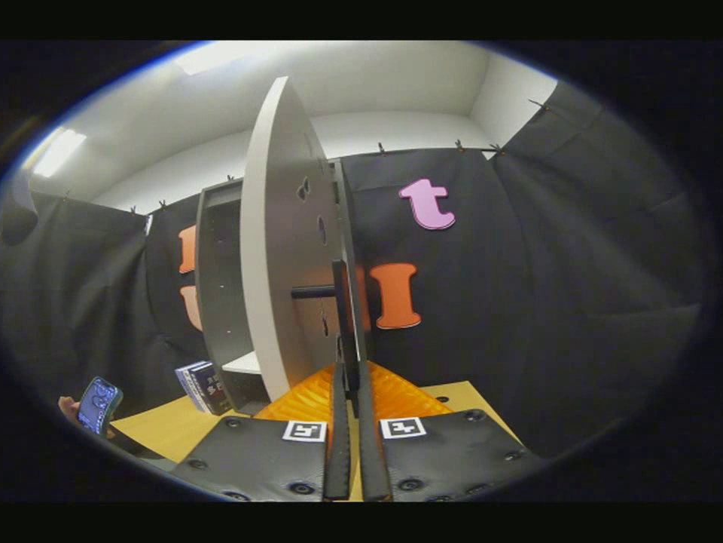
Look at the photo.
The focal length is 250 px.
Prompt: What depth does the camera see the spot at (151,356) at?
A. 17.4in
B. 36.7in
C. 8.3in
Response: B

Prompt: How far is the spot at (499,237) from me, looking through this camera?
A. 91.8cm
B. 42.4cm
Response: A

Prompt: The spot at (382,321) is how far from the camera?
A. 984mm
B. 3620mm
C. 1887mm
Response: A

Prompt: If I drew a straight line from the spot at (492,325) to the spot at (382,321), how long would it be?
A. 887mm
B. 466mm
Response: B

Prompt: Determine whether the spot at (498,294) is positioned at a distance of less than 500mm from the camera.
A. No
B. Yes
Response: A

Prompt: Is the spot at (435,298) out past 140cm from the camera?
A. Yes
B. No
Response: B

